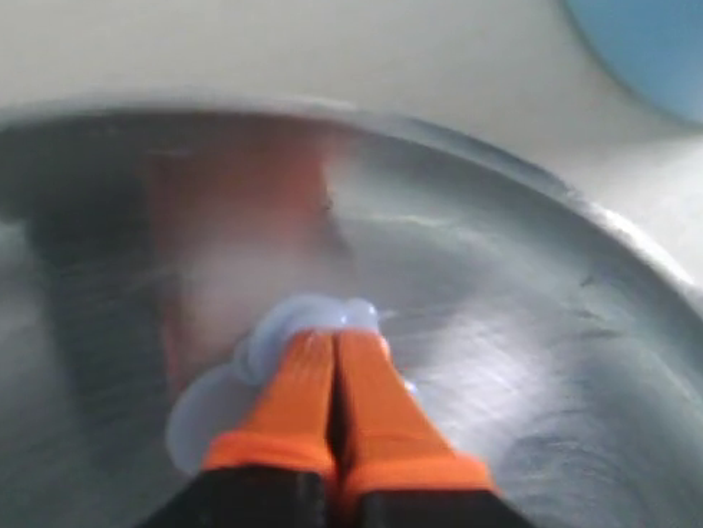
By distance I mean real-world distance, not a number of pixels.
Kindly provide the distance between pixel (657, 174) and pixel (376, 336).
75 millimetres

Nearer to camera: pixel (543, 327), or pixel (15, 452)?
Pixel (15, 452)

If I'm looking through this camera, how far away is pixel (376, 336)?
117 millimetres

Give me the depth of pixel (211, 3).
118 millimetres

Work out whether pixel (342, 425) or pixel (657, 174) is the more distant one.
Pixel (657, 174)

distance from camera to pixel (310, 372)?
101 millimetres

